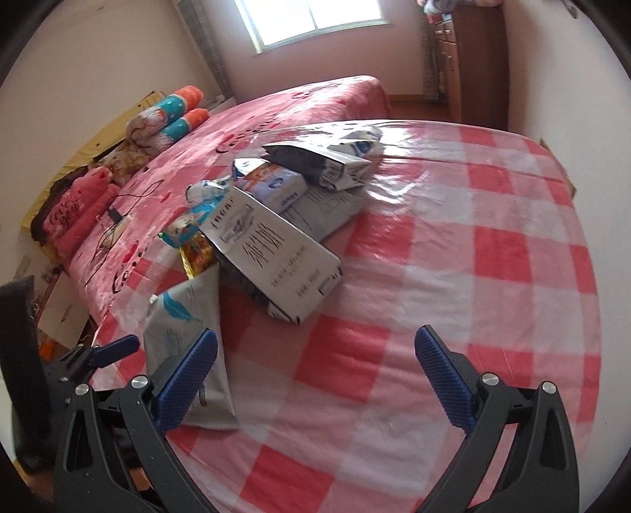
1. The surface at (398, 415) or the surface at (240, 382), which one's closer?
The surface at (398, 415) is the nearer one.
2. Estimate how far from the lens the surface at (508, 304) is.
139 mm, roughly.
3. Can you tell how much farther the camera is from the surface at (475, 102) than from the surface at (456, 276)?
It's 750 mm deeper.
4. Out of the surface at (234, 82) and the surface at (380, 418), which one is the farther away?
The surface at (234, 82) is the more distant one.
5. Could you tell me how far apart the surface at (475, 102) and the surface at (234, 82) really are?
2669 mm
